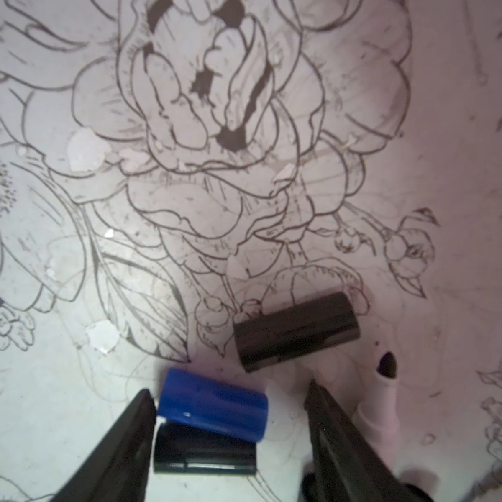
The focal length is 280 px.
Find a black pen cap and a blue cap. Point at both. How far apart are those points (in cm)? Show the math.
Black pen cap: at (193, 450), depth ≈ 9.2 cm
Blue cap: at (204, 403), depth ≈ 8.9 cm
Difference across the image ≈ 1.7 cm
Depth difference = 9.2 - 8.9 = 0.3 cm
Straight-line distance = √(difference across the image² + depth difference²) = √(1.7² + 0.3²) = 1.7 cm
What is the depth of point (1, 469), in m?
0.12
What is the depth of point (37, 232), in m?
0.09
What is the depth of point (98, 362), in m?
0.10
